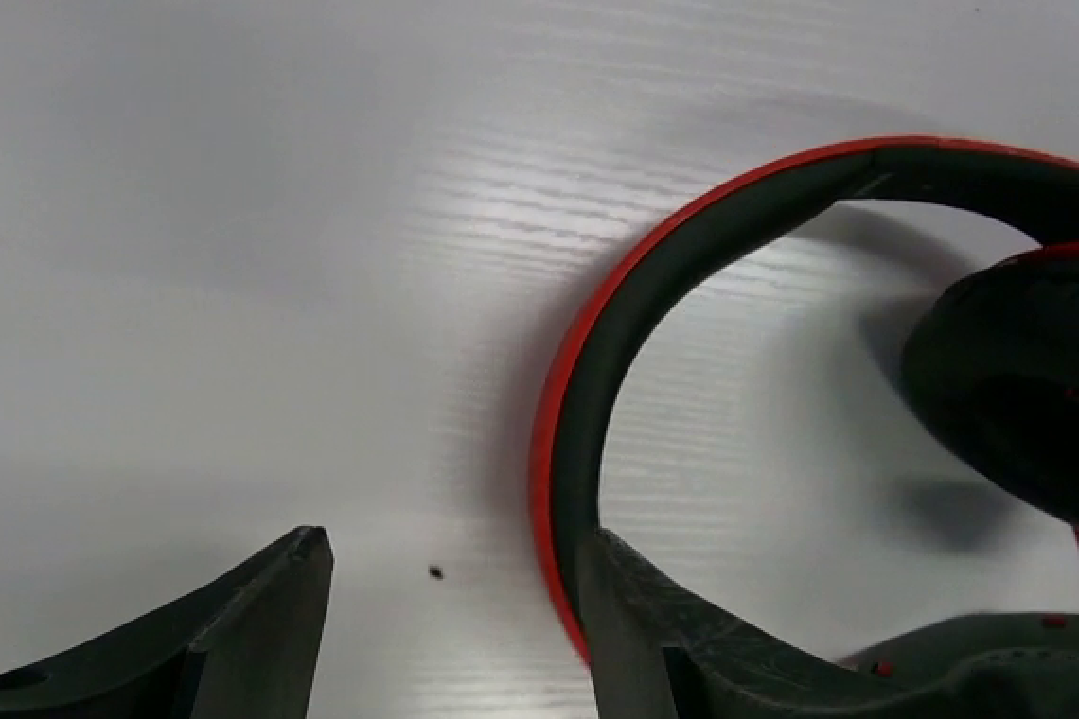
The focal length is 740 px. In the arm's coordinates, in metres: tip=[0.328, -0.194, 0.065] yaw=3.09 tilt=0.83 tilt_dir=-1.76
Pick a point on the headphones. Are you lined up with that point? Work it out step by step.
Headphones: at (992, 354)
Going straight down, the gripper lands at: (429, 509)
Error right in the image ≈ 0.128 m
Error up in the image ≈ 0.039 m
Image right, in the arm's axes = (cos(yaw), sin(yaw)) = (cos(3.09), sin(3.09)) = (-0.999, 0.052)
Image up, in the arm's axes = (-sin(yaw), cos(yaw)) = (-0.052, -0.999)
Move = error right * image right + error up * image up = 0.128 * (-0.999, 0.052) + 0.039 * (-0.052, -0.999) = (-0.130, -0.032) m
Target = tip + move = (0.328, -0.194) + (-0.130, -0.032) = (0.198, -0.226) m
Length of the move = sqrt((-0.130)^2 + (-0.032)^2) = 0.134 m
Lined up (within 0.02 m)? 0.134 >= 0.02, so no
